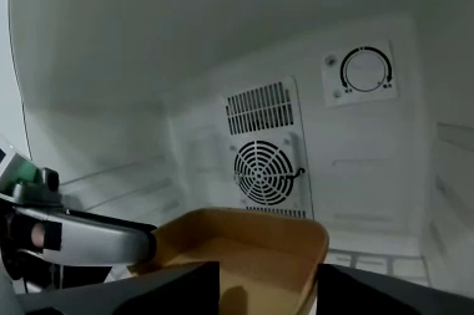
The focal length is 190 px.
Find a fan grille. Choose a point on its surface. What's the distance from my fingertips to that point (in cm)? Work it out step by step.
Where the fingertips would meet: pixel (252, 261), depth ≈ 10.7 cm
Fan grille: pixel (266, 171), depth ≈ 21.1 cm
Ahead = object depth - fingertip depth = 21.1 - 10.7 = 10.4 cm
Right of the fingertips ≈ 0.9 cm
Down from the fingertips ≈ -5.5 cm
Total distance = √(ahead² + right² + down²) = √(10.4² + 0.9² + (-5.5)²) = 11.8 cm
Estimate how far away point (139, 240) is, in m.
0.108
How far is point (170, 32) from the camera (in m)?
0.122
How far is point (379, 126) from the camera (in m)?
0.152
